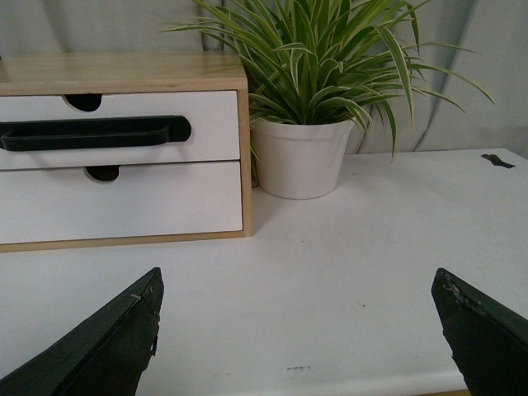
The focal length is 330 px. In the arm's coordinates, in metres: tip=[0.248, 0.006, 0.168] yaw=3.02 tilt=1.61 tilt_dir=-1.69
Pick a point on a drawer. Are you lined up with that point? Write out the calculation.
Drawer: pixel (207, 115)
Where the gripper would land, going straight down: below the image
Gap right in the image: about -0.072 m
Gap up in the image: about 0.280 m
Image right, in the arm's axes = (cos(yaw), sin(yaw)) = (cos(3.02), sin(3.02)) = (-0.993, 0.121)
Image up, in the arm's axes = (-sin(yaw), cos(yaw)) = (-0.121, -0.993)
Move = gap right * image right + gap up * image up = -0.072 * (-0.993, 0.121) + 0.280 * (-0.121, -0.993) = (0.038, -0.287) m
Goal = tip + move = (0.248, 0.006) + (0.038, -0.287) = (0.286, -0.281) m
Distance to move = sqrt(0.038^2 + (-0.287)^2) = 0.290 m
Lined up (within 0.02 m)? 0.290 >= 0.02, so no
